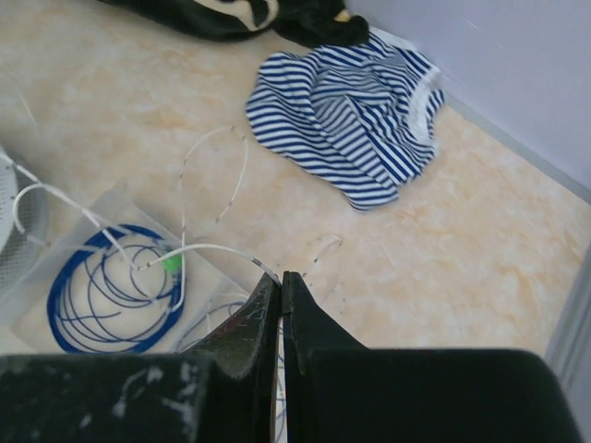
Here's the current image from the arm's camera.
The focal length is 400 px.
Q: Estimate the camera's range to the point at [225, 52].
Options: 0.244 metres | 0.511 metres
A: 0.511 metres
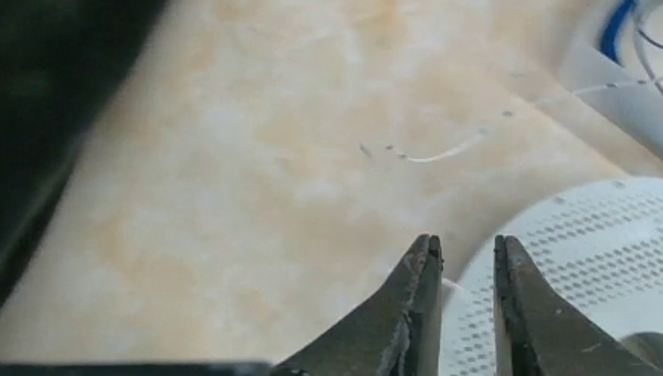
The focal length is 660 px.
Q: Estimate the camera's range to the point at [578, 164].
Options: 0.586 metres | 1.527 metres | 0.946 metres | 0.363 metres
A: 0.363 metres
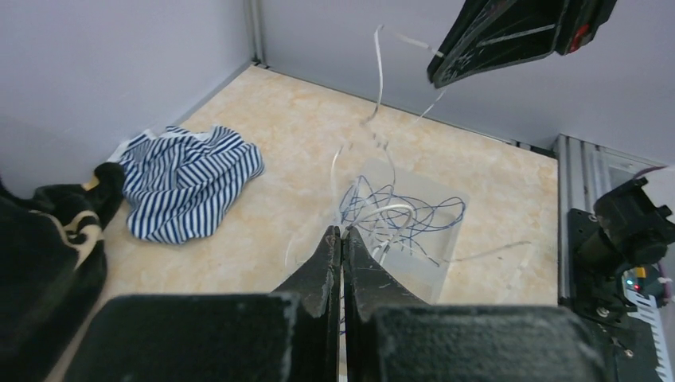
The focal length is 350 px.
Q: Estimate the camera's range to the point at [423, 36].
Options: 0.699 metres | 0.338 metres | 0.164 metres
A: 0.699 metres
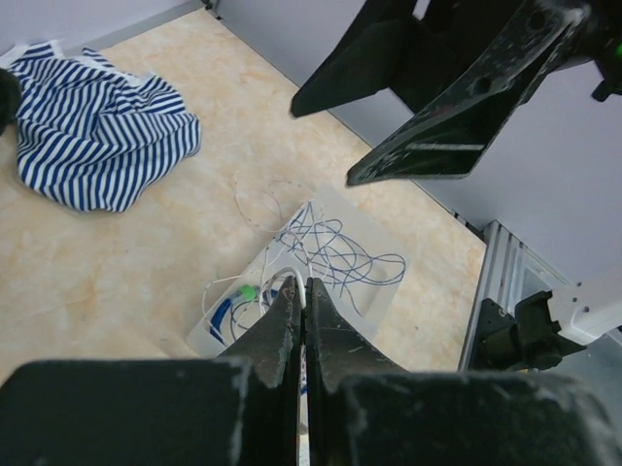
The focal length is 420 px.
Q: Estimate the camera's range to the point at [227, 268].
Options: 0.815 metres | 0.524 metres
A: 0.524 metres
